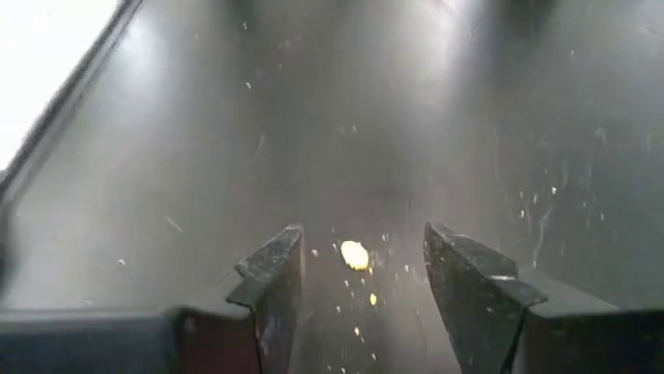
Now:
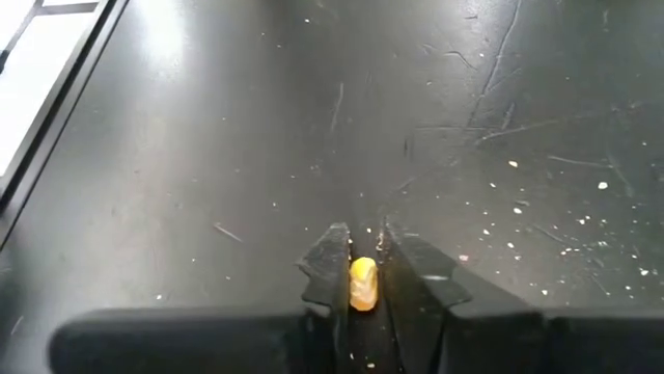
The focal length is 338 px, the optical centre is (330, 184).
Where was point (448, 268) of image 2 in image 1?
on the gripper
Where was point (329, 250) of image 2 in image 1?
on the gripper
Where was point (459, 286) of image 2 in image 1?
on the gripper
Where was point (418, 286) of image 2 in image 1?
on the gripper
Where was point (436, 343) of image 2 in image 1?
on the gripper
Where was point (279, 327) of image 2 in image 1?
on the gripper
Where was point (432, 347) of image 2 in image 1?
on the gripper
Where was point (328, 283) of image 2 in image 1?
on the gripper
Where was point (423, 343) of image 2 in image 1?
on the gripper
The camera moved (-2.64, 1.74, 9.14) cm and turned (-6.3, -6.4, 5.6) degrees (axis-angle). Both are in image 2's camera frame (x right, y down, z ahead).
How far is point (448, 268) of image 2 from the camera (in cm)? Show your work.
Same point in image 1: it moves with the camera, so can't triangulate
Depth by eye ≈ 7.5 cm
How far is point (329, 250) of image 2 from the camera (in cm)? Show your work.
Same point in image 1: it moves with the camera, so can't triangulate
Depth by eye ≈ 8.4 cm
